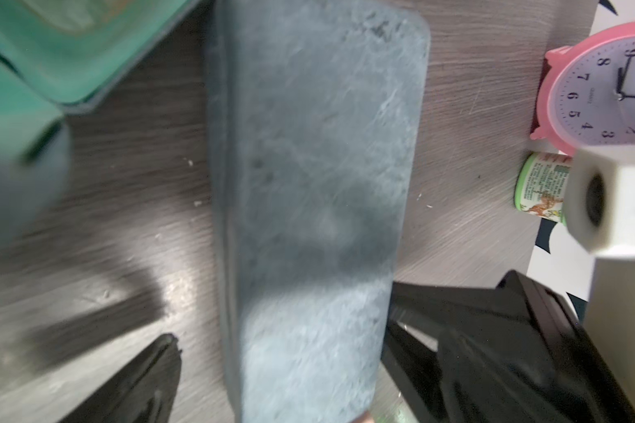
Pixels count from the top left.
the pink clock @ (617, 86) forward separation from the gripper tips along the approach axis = 0.18 m
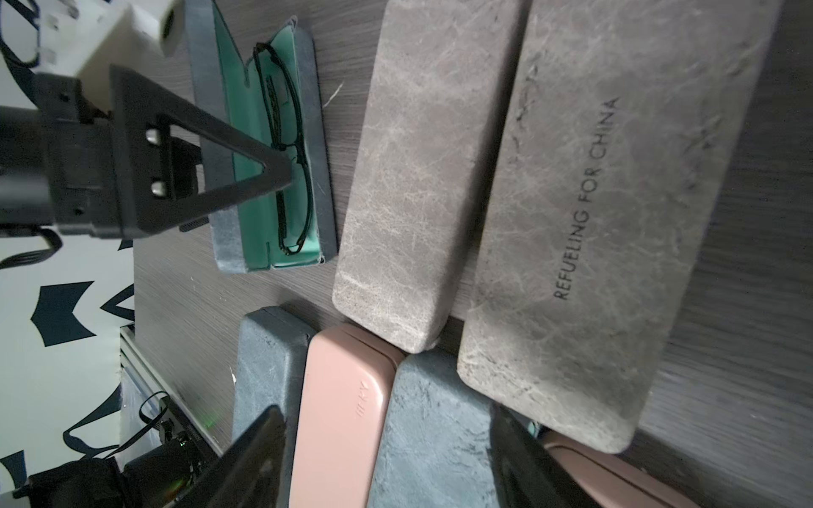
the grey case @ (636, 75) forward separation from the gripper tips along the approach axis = 0.04 m
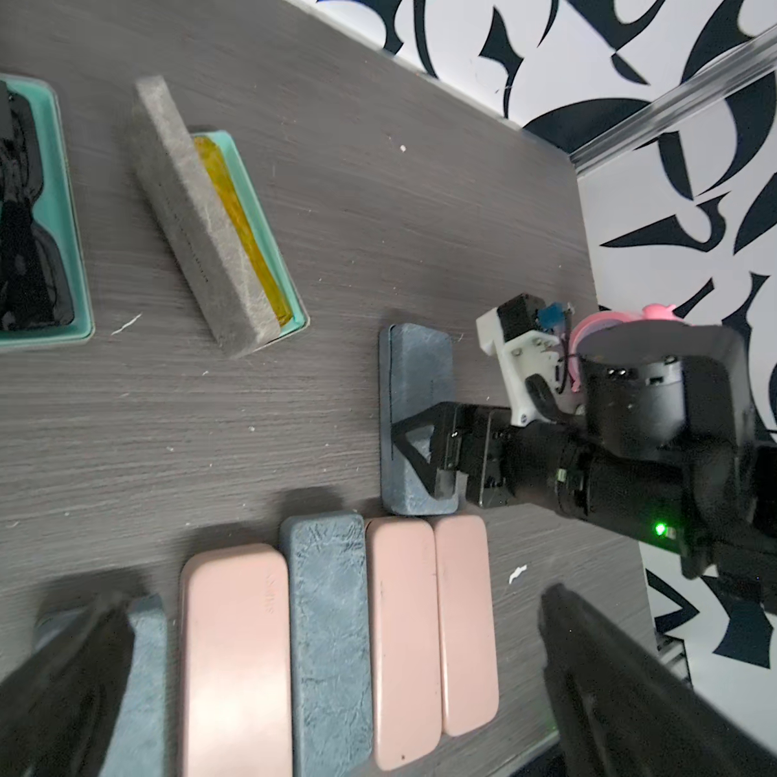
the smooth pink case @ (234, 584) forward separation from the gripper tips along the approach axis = 0.13 m
